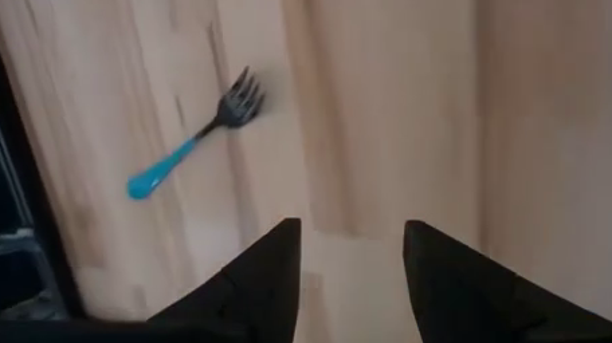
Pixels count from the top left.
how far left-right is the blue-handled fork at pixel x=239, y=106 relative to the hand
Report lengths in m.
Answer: Close to 0.058m left.
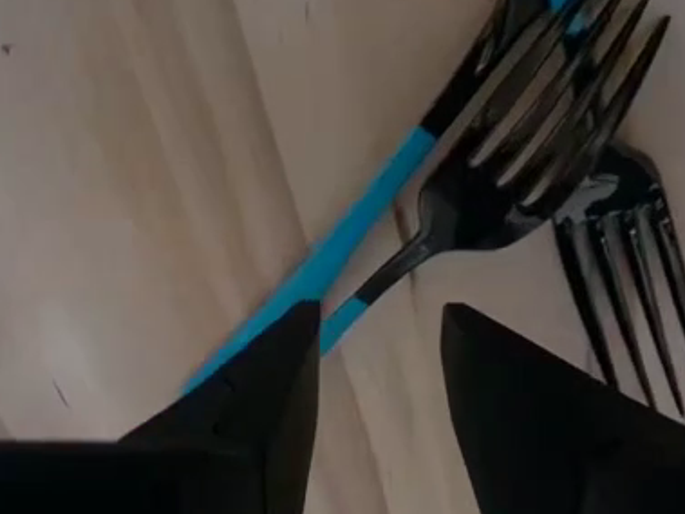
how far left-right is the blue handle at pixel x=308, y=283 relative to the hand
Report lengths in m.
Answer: Close to 0.017m left.
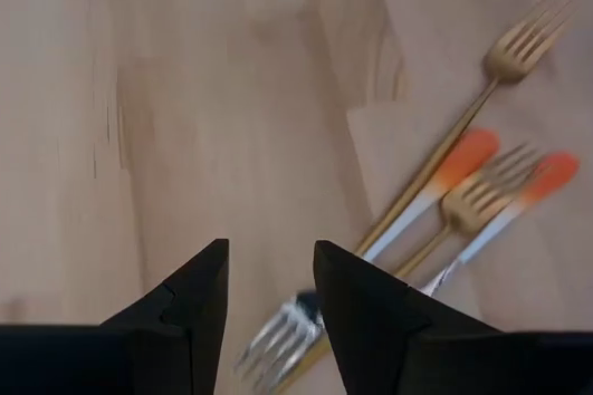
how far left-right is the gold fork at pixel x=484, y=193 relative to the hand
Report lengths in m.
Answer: Close to 0.132m right.
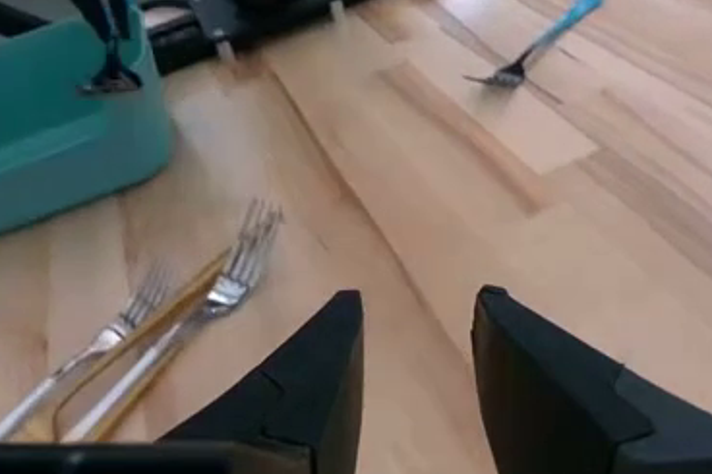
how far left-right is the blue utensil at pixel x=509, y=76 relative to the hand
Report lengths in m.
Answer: Close to 0.086m right.
